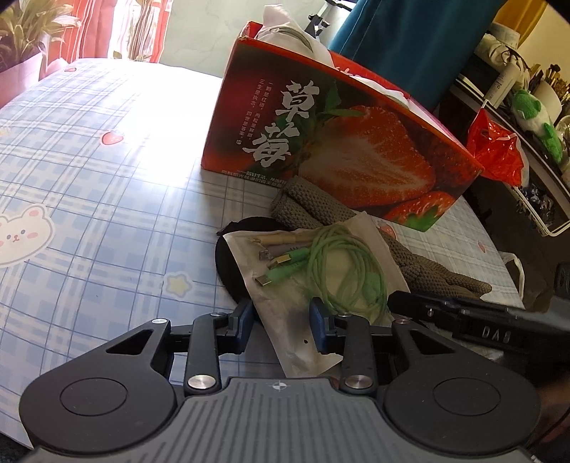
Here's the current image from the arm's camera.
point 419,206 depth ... 11.5 in
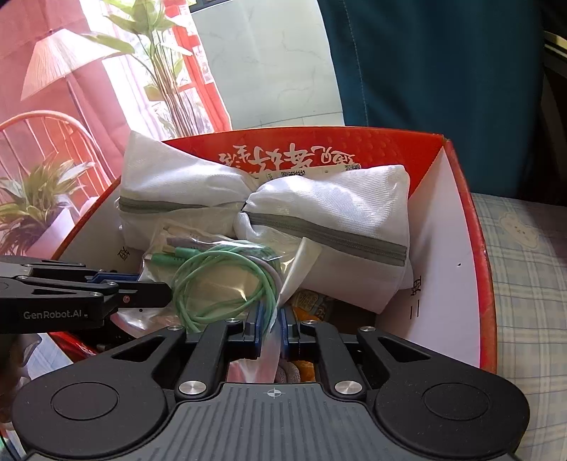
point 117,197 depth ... 9.3 in
